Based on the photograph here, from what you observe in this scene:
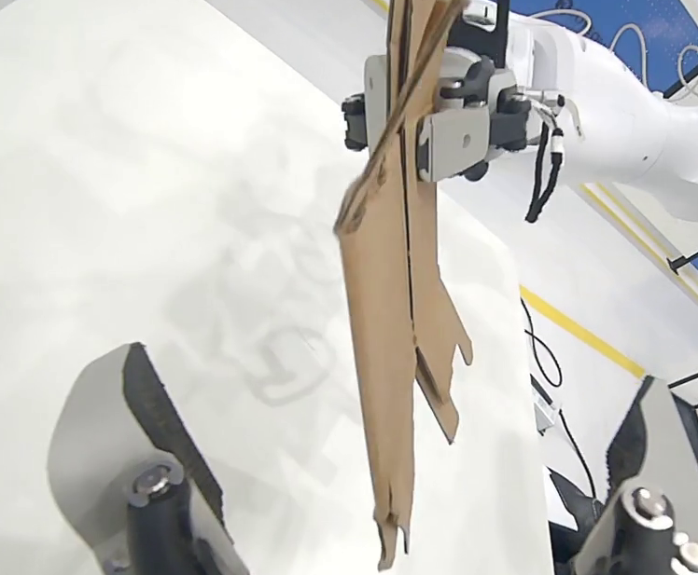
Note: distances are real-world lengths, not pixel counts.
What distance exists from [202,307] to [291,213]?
0.463ft

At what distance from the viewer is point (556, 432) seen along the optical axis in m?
1.508

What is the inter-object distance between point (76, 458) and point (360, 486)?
263 mm

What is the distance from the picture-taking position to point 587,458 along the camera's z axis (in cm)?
152.4

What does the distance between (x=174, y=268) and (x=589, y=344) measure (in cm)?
210.4

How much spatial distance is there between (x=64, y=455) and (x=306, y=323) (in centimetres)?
28.8

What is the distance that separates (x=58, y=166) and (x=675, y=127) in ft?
1.574

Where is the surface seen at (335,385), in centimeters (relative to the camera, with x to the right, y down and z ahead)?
(-1.1, 7.7, 35.1)

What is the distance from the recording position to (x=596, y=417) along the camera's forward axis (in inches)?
67.02

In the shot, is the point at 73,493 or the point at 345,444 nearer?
the point at 73,493

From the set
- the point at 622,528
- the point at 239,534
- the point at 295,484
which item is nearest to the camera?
the point at 622,528

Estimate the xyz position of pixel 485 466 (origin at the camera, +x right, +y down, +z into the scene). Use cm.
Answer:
(13.0, 17.1, 40.0)

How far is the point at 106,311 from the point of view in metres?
0.287

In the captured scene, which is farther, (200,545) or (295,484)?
(295,484)

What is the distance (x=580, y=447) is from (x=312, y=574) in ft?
5.325

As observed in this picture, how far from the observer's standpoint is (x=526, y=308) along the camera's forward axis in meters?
1.860

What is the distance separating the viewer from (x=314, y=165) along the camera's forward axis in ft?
1.611

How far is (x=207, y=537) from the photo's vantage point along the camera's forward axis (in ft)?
0.251

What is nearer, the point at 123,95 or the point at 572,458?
the point at 123,95

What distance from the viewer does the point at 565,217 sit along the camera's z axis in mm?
2660

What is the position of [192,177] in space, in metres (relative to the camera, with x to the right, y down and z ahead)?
(-0.122, -0.085, 0.387)

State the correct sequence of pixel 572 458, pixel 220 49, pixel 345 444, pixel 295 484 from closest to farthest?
pixel 295 484 → pixel 345 444 → pixel 220 49 → pixel 572 458

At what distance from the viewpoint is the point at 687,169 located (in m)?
0.385
